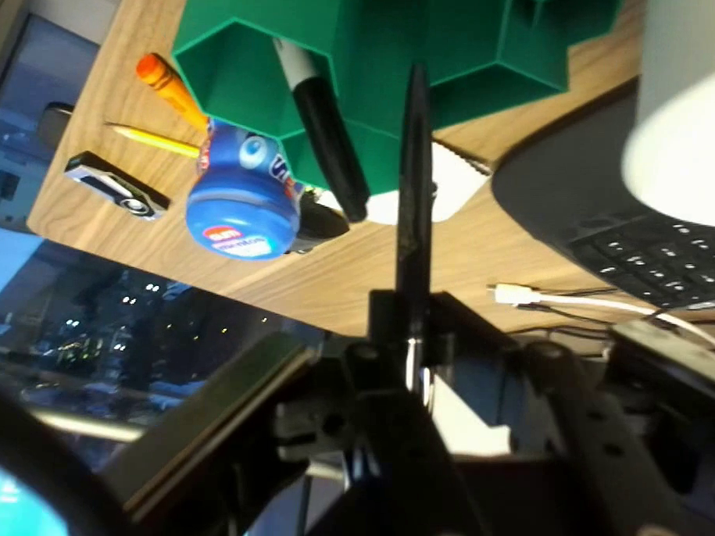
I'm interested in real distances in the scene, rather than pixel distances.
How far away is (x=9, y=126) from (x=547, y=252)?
1.21 metres

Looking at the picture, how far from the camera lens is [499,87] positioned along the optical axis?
0.22 meters

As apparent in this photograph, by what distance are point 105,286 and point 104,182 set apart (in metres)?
1.03

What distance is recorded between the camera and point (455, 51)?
203 mm

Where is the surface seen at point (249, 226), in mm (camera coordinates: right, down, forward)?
(-51, -19, 266)

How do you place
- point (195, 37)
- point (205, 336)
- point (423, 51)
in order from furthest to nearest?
point (205, 336) > point (423, 51) > point (195, 37)

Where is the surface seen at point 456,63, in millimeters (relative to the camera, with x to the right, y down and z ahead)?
(34, -71, 203)

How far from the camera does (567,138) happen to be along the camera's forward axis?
31.2 cm

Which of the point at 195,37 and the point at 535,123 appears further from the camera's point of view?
the point at 535,123

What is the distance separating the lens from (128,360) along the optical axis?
140.0 centimetres

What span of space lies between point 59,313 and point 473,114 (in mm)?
1306

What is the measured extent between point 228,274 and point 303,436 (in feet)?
1.75

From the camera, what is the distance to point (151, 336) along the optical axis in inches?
56.34

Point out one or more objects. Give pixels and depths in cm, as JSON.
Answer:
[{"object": "thin straight black pen", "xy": [415, 191], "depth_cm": 15.3}, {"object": "boxy dark-green plastic pen holder", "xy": [370, 78], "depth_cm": 20.8}, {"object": "fat black-and-grey marker", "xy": [328, 144], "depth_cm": 18.8}]

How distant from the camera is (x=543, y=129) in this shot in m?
0.32

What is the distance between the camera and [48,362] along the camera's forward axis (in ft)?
4.20

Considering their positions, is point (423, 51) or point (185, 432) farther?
point (423, 51)

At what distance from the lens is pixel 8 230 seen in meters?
1.21
